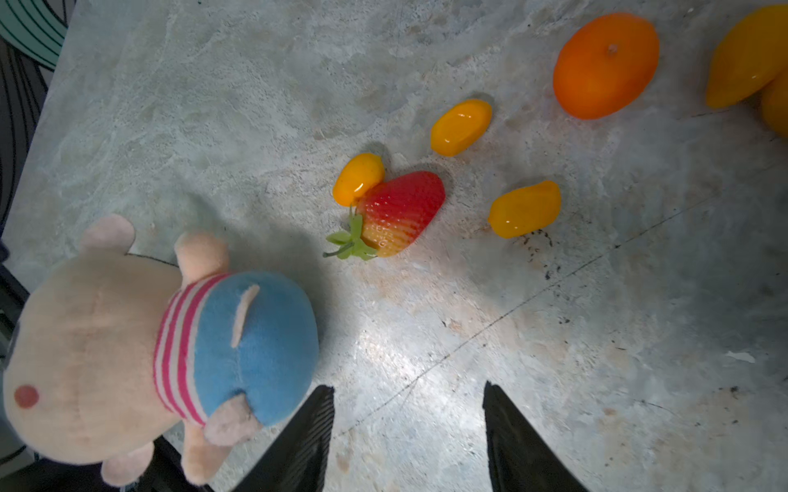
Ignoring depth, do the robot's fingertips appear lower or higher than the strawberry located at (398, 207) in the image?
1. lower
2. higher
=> 1.
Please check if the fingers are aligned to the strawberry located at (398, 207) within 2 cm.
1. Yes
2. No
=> 2.
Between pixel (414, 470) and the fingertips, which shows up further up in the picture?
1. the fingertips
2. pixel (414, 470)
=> 1.
